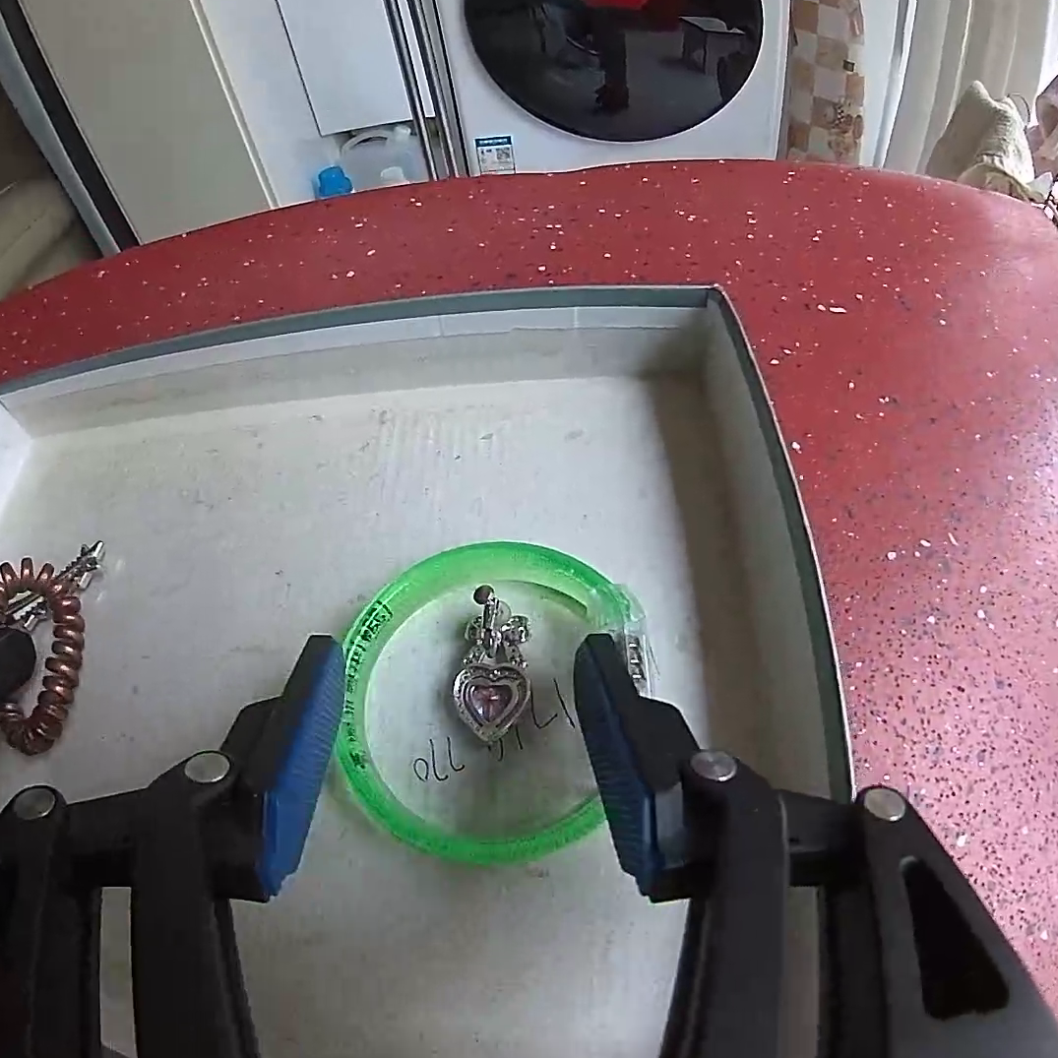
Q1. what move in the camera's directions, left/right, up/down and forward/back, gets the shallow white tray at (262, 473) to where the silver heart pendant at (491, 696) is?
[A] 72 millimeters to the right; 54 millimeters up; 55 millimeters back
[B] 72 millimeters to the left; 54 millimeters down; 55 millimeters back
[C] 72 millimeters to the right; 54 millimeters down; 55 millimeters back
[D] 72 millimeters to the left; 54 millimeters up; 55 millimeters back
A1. C

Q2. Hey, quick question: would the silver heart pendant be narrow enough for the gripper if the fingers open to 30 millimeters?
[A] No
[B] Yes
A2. B

